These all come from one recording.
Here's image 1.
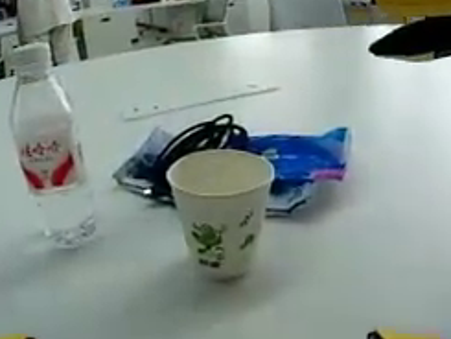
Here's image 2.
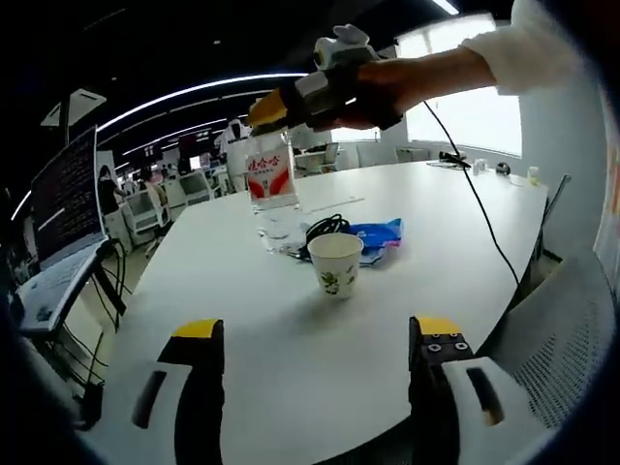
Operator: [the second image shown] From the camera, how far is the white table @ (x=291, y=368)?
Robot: 19.0 cm
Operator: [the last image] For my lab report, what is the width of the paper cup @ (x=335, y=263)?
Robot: 6.2 cm
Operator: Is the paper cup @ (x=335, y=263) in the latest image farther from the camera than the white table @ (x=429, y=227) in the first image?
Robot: No
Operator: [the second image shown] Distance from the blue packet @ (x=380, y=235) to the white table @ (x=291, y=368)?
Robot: 28.8 cm
